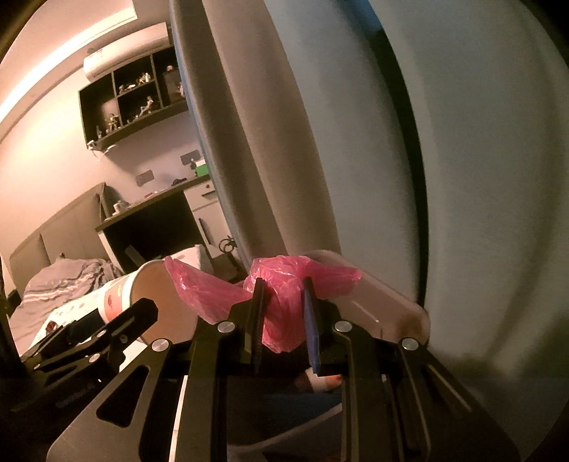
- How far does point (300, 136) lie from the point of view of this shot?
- around 0.267 m
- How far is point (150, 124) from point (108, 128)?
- around 0.394 m
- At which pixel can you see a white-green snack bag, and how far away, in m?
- The camera can't see the white-green snack bag from here.
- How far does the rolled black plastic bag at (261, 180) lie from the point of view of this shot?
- I don't see a rolled black plastic bag.
